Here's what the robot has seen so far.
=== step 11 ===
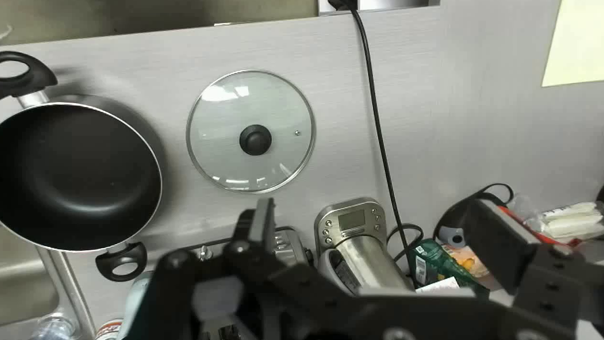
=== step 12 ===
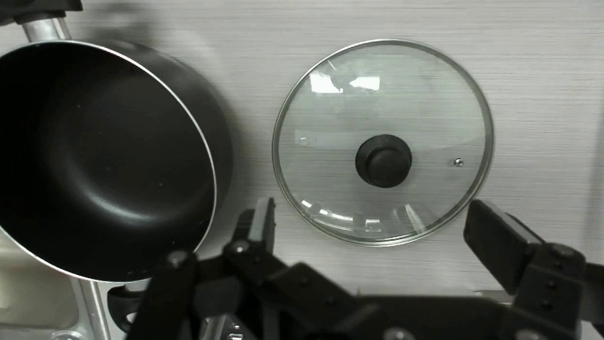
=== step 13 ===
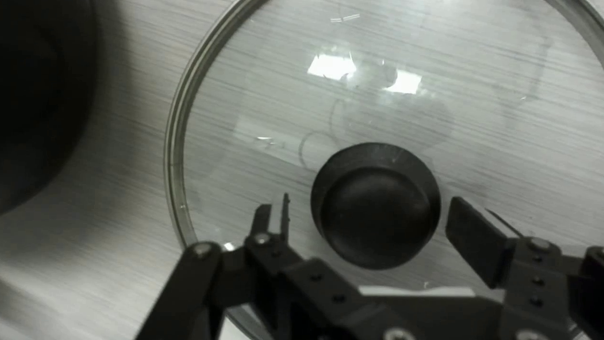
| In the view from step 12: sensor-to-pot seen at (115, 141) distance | 435 mm |
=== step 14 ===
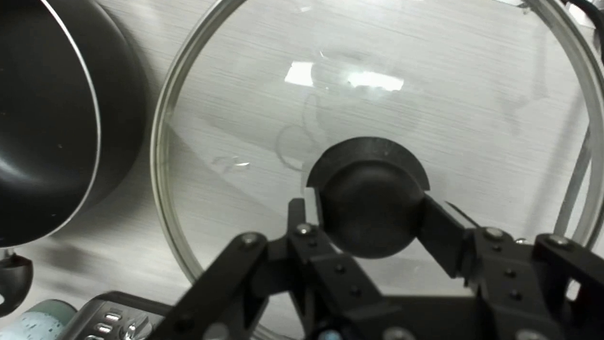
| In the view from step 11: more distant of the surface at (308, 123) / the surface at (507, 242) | the surface at (308, 123) |
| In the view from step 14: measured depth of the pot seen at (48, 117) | 382 mm |
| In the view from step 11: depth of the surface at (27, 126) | 562 mm |
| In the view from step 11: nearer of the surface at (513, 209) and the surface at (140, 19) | the surface at (140, 19) |
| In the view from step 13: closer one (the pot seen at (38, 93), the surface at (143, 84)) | the pot seen at (38, 93) |
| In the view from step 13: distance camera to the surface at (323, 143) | 198 mm |
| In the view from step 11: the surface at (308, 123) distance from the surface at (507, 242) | 580 mm |
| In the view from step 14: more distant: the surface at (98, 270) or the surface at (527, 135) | the surface at (98, 270) |
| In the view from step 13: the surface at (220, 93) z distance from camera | 206 mm |
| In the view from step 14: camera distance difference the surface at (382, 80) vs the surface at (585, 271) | 235 mm |
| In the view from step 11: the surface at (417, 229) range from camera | 858 mm |
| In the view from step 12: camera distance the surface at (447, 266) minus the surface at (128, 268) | 77 mm |
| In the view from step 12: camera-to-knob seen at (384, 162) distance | 355 mm |
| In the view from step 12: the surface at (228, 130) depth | 388 mm |
